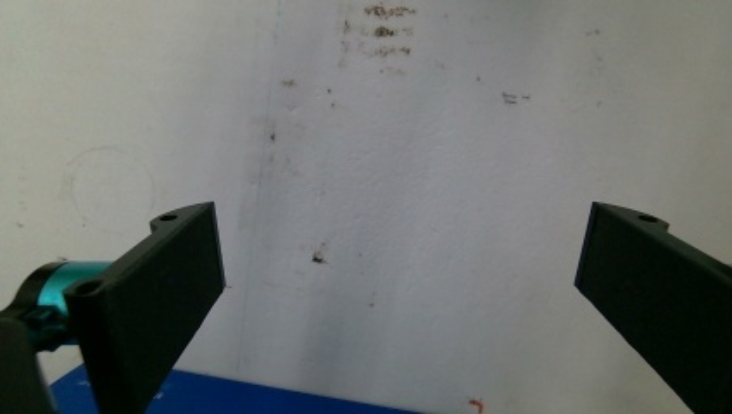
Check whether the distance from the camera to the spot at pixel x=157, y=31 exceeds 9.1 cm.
Yep
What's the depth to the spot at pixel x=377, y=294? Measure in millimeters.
226 mm
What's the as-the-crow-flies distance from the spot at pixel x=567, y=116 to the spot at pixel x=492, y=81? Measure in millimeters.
47 mm
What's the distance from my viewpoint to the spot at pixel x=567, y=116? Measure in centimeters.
21.4 cm
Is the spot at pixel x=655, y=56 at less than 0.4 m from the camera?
Yep
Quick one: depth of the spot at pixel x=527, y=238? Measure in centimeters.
22.2 cm
